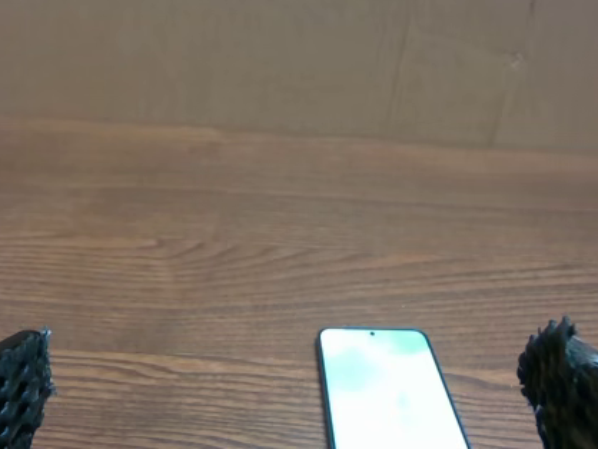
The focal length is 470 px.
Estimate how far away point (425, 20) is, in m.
0.561
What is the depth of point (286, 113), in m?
0.617
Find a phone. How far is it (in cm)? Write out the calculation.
Location: (389, 406)
Edges: (322, 388), (445, 388)
Apparent size = 445 - 322 = 123 px
Physical size: about 7.8 cm
Depth = focal length * physical size / apparent size = 470 * 7.8 / 123 = 29.8 cm
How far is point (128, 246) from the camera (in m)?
0.392
